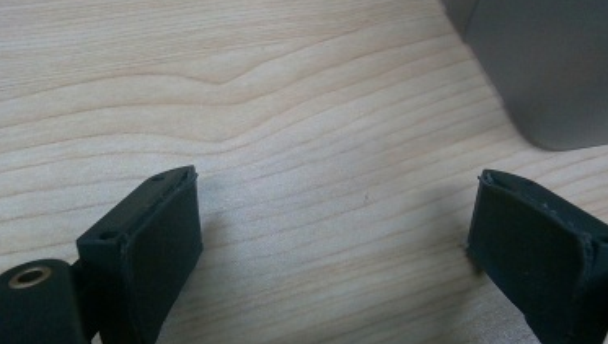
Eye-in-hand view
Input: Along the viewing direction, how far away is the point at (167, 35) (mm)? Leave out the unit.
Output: 148
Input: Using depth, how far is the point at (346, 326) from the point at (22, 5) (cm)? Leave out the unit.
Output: 18.5
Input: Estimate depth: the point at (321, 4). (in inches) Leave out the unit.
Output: 6.3
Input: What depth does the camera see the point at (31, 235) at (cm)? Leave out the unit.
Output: 10.8
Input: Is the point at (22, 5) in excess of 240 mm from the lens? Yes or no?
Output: No.
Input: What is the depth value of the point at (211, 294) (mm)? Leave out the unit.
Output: 105
